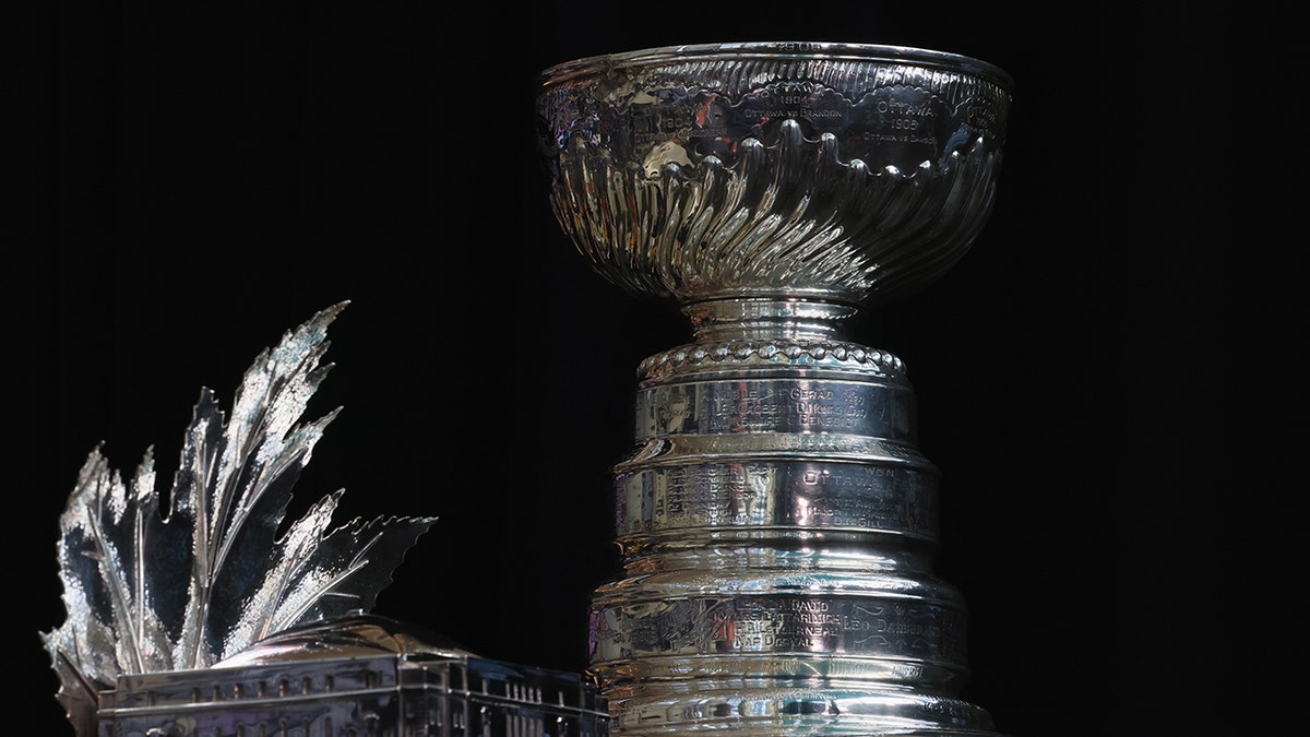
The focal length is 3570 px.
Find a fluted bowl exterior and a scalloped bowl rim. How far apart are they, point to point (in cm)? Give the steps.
Fluted bowl exterior: at (773, 168), depth ~ 219.3 cm
Scalloped bowl rim: at (777, 52), depth ~ 219.6 cm
Offset in the image plane ~ 7.1 cm
Depth offset = 219.6 - 219.3 = 0.3 cm
Straight-line distance = sqrt(offset in the image plane**2 + depth offset**2) = sqrt(7.1**2 + 0.3**2) = 7.1 cm
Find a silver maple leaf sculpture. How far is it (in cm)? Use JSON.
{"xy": [214, 538], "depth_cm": 207.2}
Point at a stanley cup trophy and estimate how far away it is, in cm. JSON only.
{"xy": [778, 372], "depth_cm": 221.8}
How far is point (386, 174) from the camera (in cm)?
274.9
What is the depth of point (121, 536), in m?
2.052
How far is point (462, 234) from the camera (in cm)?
274.6
